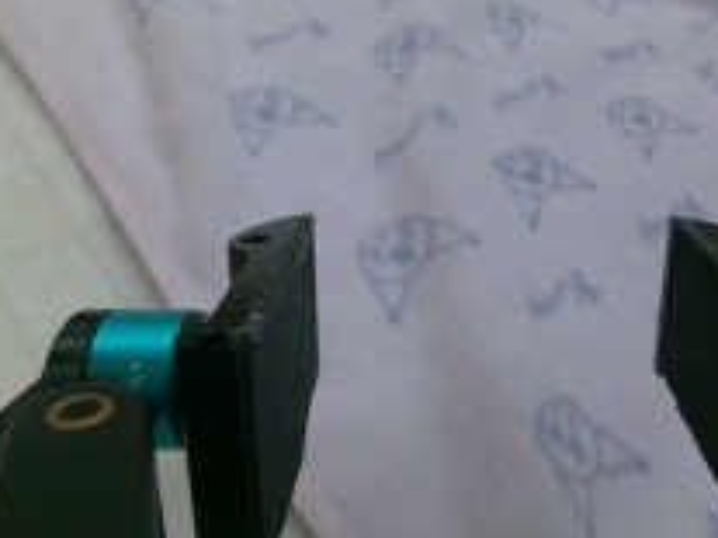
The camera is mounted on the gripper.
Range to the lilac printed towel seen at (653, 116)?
234 mm.
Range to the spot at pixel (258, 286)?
83 mm.
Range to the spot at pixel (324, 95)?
215 mm.
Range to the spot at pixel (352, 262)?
175 mm.
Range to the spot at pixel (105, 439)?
66 mm.
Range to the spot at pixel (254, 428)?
75 mm.
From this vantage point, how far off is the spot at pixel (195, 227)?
176 mm.
